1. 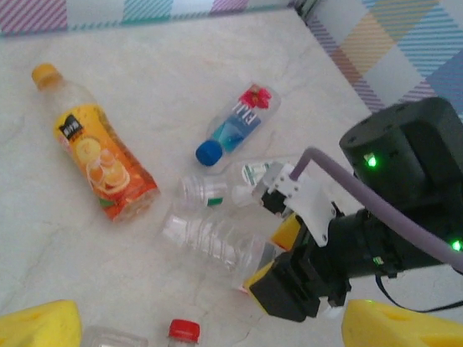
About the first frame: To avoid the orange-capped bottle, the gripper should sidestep right.
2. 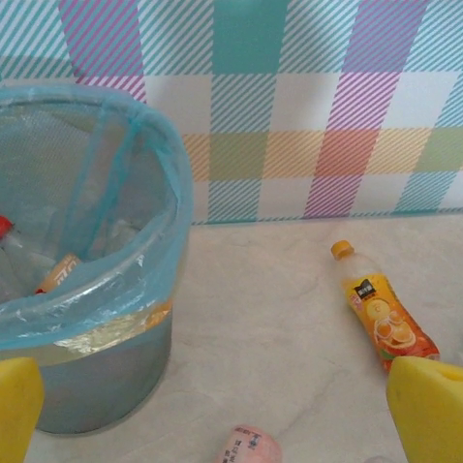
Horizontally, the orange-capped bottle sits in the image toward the right.
